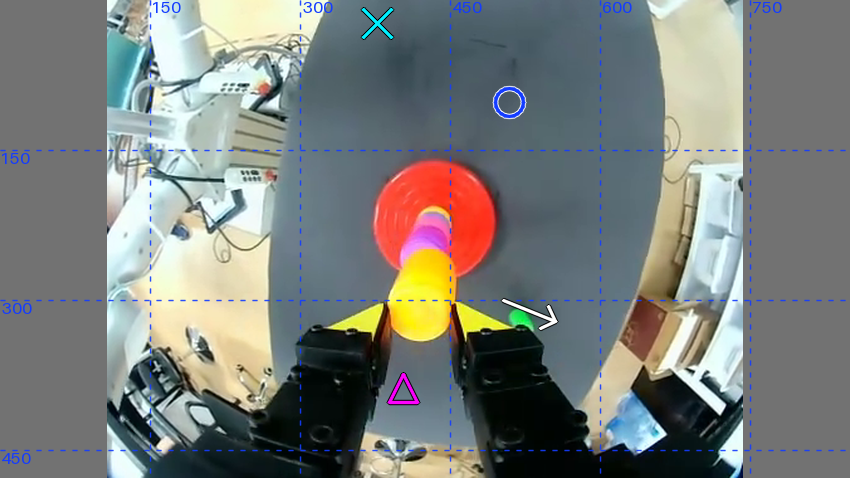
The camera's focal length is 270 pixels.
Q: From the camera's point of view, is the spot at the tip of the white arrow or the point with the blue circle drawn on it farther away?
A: Probably the spot at the tip of the white arrow.
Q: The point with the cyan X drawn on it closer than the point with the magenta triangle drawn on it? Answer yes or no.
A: yes
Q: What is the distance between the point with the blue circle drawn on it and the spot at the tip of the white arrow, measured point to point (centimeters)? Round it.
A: approx 36 cm
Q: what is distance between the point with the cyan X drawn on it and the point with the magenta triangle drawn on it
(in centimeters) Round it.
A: Best guess: 65 cm.
